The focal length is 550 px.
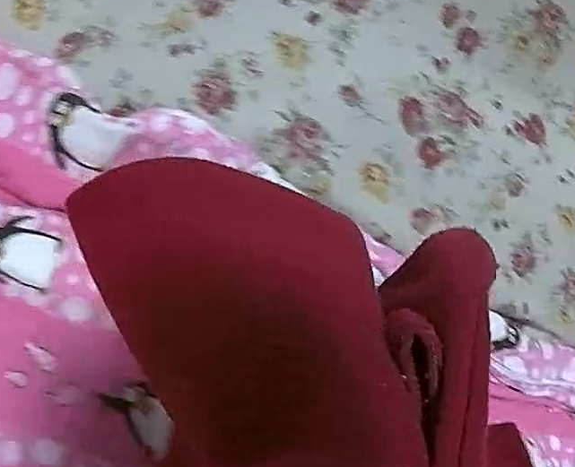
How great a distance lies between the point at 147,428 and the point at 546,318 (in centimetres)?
31.7

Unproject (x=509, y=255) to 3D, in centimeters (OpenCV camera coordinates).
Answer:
(16.7, 1.3, 39.6)

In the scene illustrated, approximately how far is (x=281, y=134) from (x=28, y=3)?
19.0cm

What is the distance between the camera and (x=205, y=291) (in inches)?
4.16

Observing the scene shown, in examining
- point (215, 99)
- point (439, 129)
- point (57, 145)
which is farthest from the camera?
point (439, 129)

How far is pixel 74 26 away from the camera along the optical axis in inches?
12.19

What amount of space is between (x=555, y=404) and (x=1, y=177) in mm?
452

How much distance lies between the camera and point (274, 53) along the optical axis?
344mm

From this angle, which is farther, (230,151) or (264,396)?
(230,151)

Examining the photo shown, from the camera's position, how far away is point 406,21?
0.369 metres

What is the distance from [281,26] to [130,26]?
0.311 ft

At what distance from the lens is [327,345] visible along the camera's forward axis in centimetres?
9.8

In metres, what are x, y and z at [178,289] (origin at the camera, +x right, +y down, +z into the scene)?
(-0.021, 0.010, 0.107)

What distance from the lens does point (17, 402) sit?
22.6 cm

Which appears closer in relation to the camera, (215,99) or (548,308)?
(215,99)

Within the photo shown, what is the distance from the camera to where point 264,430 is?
0.329ft

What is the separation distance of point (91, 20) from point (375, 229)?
23.0 centimetres

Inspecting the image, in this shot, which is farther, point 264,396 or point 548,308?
point 548,308

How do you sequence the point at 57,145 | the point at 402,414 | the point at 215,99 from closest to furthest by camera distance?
the point at 402,414, the point at 57,145, the point at 215,99

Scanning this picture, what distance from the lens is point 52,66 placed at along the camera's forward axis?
285mm

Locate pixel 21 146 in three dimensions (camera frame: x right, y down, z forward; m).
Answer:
(-0.155, -0.058, 0.296)

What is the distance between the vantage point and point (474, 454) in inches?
3.25
